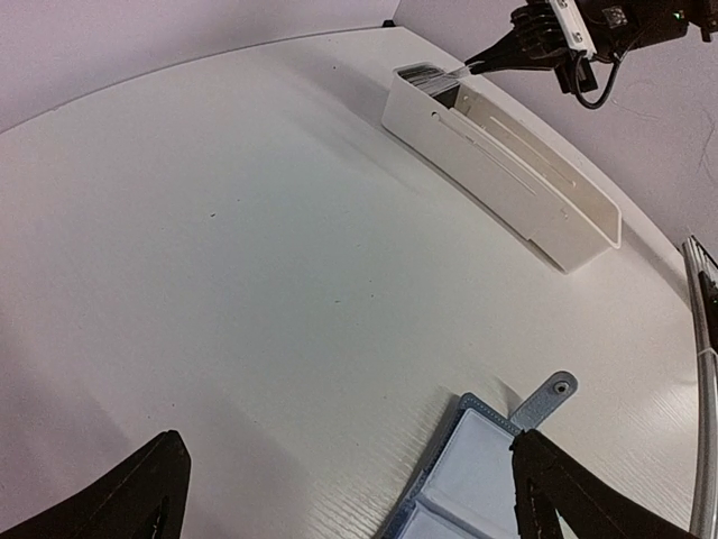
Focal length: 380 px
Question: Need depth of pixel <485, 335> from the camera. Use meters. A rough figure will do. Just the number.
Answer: 0.26

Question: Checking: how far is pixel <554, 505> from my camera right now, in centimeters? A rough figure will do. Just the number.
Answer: 7

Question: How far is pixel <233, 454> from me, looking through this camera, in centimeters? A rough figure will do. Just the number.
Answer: 16

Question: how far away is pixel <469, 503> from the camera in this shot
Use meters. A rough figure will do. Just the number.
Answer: 0.18

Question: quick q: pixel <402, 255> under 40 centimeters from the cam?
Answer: yes

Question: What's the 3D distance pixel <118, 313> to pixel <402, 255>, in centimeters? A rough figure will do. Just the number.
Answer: 19

